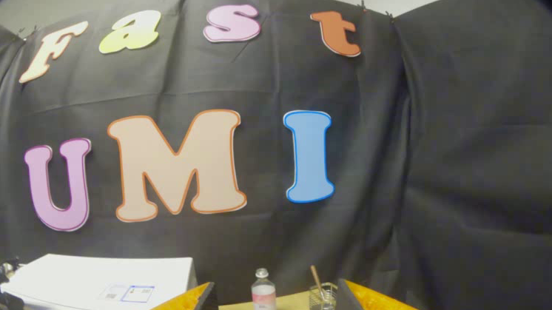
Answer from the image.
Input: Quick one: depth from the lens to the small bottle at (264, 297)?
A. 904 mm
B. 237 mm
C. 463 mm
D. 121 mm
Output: C.
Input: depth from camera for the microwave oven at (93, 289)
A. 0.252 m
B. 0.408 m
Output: A.
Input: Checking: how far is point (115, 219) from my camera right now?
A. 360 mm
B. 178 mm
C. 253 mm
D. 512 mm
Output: D.
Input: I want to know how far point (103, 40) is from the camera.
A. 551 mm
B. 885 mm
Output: A.
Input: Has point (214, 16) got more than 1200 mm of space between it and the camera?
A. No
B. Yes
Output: A.
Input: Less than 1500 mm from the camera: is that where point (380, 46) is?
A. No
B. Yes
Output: B.
